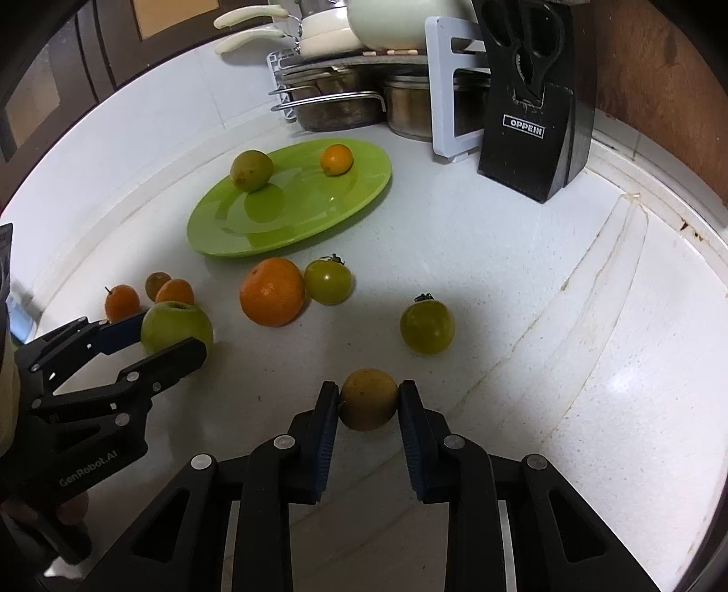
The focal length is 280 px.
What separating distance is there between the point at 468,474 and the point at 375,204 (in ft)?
0.737

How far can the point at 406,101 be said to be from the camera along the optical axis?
27.7 centimetres

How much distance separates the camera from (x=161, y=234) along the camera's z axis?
0.287 m

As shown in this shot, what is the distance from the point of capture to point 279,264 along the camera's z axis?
157mm

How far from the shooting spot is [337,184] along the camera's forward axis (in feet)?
0.842

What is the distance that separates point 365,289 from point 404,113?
275mm

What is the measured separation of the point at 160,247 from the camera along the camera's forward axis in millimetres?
266

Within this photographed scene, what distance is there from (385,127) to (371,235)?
280 mm

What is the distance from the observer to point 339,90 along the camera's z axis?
0.318m

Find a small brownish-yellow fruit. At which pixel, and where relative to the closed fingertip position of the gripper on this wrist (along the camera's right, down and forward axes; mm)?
[368, 399], offset (-1, -3, -22)

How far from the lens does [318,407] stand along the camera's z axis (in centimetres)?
9.6

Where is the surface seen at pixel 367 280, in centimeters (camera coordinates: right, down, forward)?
(0.0, -2.1, 18.5)

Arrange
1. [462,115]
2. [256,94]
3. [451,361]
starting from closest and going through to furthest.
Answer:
[451,361], [462,115], [256,94]

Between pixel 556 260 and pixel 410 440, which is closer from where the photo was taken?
pixel 410 440

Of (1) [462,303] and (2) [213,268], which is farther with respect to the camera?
(2) [213,268]

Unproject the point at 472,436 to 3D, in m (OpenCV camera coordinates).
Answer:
(0.051, 0.060, 0.120)

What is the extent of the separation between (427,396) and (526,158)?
225mm

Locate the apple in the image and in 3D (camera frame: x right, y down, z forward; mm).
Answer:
(175,326), at (-106, 7, 128)

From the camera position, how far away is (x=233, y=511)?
0.103 meters
